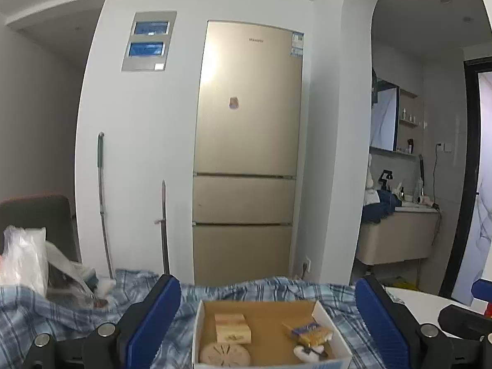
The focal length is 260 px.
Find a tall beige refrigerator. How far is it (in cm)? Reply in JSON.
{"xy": [248, 110], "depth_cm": 119.6}
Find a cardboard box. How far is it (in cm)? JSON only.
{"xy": [271, 348], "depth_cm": 40.3}
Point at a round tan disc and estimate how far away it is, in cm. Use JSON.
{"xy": [216, 353], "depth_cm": 35.2}
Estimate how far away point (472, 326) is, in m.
0.12
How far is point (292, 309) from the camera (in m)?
0.50
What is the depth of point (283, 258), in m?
1.40
